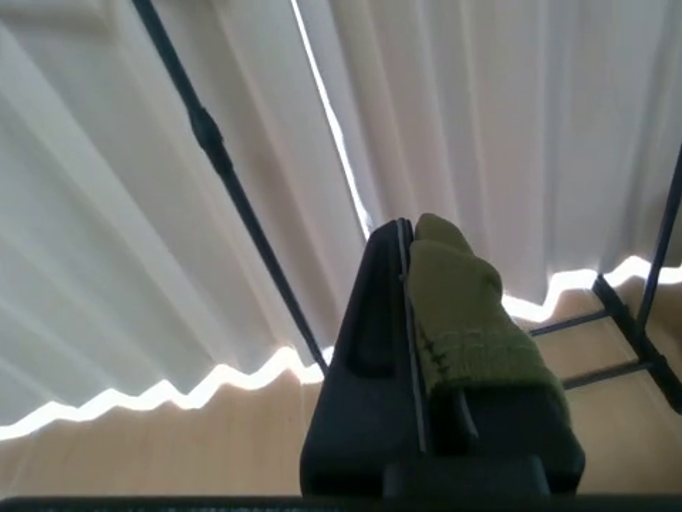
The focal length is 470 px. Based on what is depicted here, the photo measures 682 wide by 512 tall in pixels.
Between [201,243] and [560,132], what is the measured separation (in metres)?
0.788

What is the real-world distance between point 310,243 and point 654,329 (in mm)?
881

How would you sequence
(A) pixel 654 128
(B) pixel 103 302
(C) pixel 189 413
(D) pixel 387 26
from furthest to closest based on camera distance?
1. (C) pixel 189 413
2. (B) pixel 103 302
3. (A) pixel 654 128
4. (D) pixel 387 26

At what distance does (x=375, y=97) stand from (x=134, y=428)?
115.5 cm

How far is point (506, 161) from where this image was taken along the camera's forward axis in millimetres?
951

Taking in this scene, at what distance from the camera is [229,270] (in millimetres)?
1114

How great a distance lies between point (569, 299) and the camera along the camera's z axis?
1.262 metres

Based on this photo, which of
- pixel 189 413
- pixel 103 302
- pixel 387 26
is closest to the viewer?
pixel 387 26

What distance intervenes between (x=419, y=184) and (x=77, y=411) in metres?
1.220

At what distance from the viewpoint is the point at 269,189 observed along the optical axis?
967 millimetres

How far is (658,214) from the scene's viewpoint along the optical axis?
3.605 ft

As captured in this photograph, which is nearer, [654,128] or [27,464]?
[654,128]

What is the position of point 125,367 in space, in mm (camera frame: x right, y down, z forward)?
(-579, 300, 1309)

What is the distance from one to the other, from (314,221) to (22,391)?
0.985 metres

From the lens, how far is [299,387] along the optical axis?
1324mm

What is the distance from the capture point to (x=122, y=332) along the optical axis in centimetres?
119.8

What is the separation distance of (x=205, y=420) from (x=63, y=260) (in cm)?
58.1

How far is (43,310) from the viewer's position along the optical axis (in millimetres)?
1131

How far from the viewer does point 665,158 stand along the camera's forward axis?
3.224 ft

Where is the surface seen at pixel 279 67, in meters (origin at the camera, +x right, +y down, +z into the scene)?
(-0.102, -0.313, 0.783)

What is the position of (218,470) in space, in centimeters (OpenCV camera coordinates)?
(-31.3, 54.6, 122.1)

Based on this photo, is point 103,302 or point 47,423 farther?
point 47,423

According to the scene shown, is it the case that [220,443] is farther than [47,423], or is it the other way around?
[47,423]
